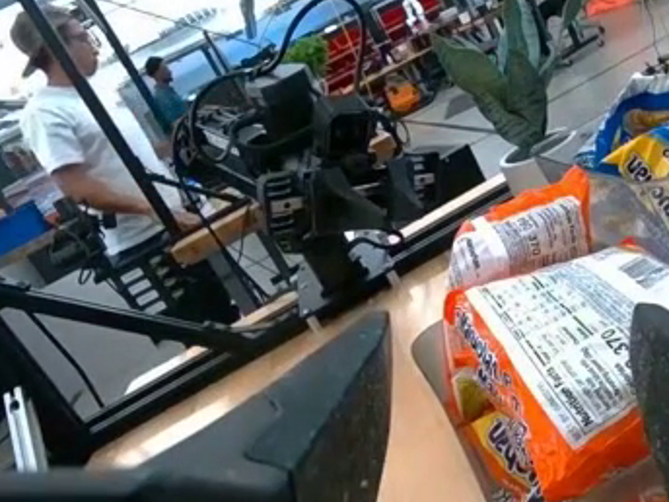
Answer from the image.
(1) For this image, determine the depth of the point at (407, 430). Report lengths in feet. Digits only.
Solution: 1.5
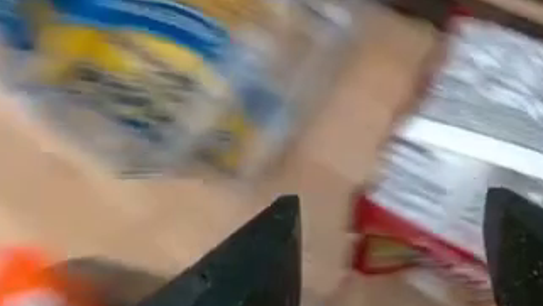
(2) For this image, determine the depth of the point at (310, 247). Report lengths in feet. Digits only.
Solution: 0.9
